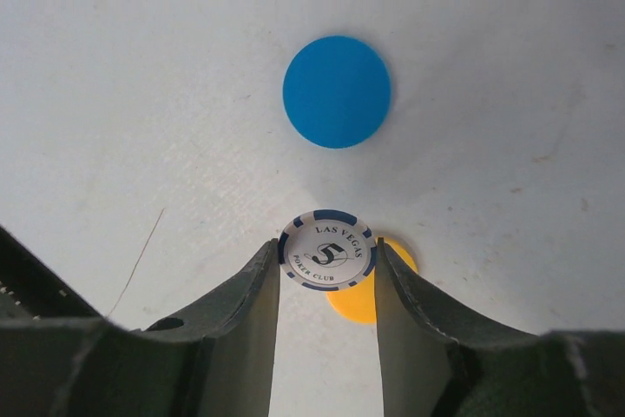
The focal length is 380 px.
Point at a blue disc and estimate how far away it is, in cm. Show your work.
Position in the image: (338, 78)
Opposite edges: (336, 36), (336, 148)
Apparent size = 148 - 36 = 112 px
Real size ≈ 5.0 cm
Distance = focal length * real size / apparent size = 380 * 5.0 / 112 = 17.0 cm
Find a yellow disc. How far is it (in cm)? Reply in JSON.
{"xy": [352, 300], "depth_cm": 20.3}
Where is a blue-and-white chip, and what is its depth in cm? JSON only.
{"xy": [327, 251], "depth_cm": 14.7}
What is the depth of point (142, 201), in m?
0.192
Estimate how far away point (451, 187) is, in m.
0.190
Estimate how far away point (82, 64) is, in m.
0.174
